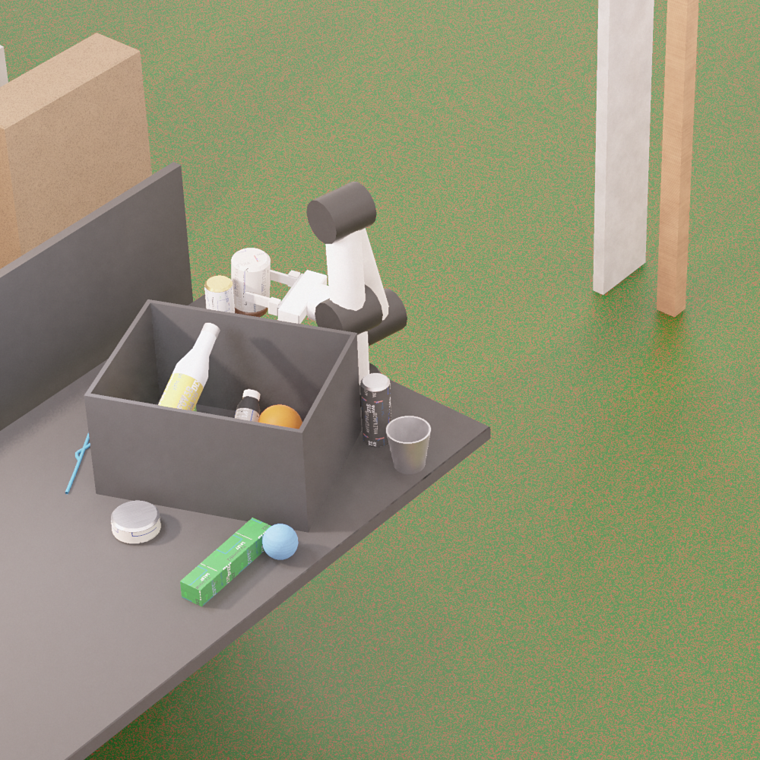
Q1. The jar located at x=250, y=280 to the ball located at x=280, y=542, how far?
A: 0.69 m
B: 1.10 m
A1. A

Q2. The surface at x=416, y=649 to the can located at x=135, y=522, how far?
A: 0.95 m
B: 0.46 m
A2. A

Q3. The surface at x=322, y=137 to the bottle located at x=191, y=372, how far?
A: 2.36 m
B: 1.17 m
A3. A

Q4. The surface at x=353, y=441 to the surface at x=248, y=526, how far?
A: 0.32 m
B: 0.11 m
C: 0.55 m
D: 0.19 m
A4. A

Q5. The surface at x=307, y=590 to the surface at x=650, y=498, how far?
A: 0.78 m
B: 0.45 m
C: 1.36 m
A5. A

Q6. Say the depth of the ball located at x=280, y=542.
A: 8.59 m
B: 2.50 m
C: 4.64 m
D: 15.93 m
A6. C

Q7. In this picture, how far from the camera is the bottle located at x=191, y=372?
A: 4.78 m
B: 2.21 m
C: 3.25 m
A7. A

